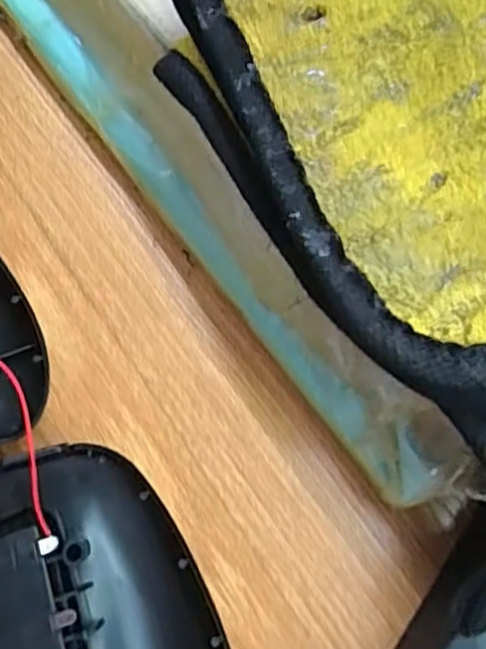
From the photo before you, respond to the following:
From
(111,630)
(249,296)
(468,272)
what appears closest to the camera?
(468,272)

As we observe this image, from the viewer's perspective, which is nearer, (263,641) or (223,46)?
(223,46)

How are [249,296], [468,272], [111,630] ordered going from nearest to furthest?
[468,272]
[111,630]
[249,296]

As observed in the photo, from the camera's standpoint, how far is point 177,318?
212 millimetres

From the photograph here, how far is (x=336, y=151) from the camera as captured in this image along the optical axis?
16.6cm

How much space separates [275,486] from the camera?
0.667ft

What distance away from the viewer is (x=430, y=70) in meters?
0.175

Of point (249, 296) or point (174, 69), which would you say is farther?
point (249, 296)

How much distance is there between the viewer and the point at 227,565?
7.74 inches

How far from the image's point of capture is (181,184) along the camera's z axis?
8.23 inches

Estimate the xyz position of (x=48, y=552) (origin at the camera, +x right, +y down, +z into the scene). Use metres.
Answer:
(-0.051, 0.057, 0.181)

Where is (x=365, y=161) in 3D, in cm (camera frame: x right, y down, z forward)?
(3.1, -4.2, 16.6)

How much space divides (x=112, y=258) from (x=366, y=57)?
100 mm

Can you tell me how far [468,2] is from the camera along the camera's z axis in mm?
169

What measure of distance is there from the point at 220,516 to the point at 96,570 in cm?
3.7

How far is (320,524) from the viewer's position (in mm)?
202

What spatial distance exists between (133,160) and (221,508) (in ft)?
0.361

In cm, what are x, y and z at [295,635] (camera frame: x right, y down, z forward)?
(1.3, 8.1, 19.5)

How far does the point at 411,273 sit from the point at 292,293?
4.6 centimetres

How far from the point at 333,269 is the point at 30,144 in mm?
124

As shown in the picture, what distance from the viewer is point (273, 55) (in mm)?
167

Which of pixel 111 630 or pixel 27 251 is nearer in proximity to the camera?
pixel 111 630

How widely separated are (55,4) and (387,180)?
0.454 ft
